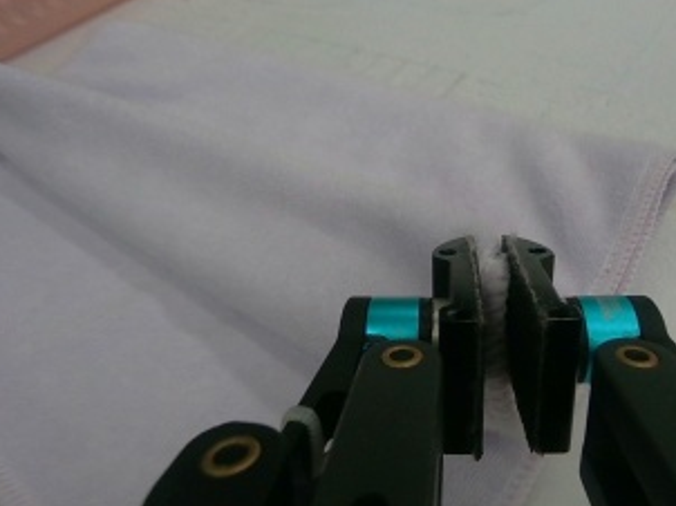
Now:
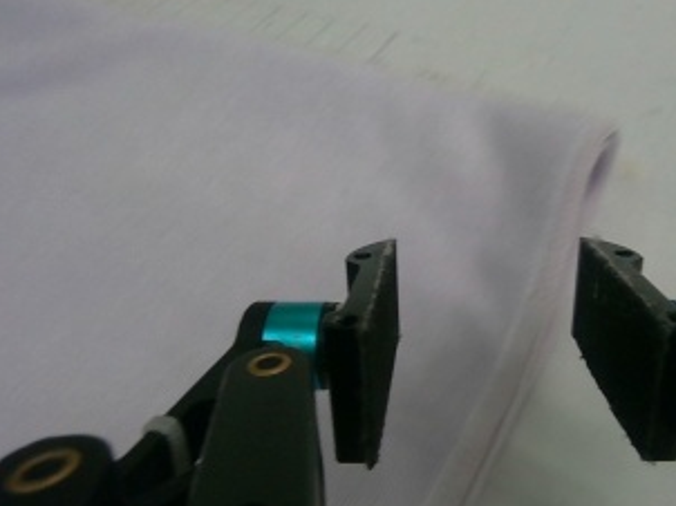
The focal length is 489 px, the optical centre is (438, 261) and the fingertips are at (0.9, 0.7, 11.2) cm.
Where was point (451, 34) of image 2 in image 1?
[516, 75]
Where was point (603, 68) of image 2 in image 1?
[662, 108]
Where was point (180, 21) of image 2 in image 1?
[273, 55]
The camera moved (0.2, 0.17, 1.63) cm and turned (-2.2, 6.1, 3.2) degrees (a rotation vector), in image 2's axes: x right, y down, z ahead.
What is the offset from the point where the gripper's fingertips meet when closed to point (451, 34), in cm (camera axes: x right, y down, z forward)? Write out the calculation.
Same point in image 1: (516, 75)
Lens distortion: small
Without the rotation = (516, 75) rotated by (2.2, -6.1, -3.2) degrees = (453, 53)
Shift in y = 53 - 34 = 19 px
Pixels from centre = 53 - 261 = -208 px
Depth = (focal length * move down - pixels from centre * move ahead) / shift = (489 * 0.17 - (-208) * 1.63) / 19 = (83.13 - (-339.04)) / 19 = 422.17 / 19 = 22.2 cm
Right of the camera = (x - centre x) * depth / focal length = (451 - 438) * 22.2 / 489 = 0.6 cm
Down from the camera = (y - centre y) * depth / focal length = (34 - 261) * 22.2 / 489 = -10.3 cm
Offset = (right, down, depth) - fingertips = (0.6, -10.3, 22.2) - (0.9, 0.7, 11.2) = (-0.3, -11.0, 11.0) cm
Between the fingers? no
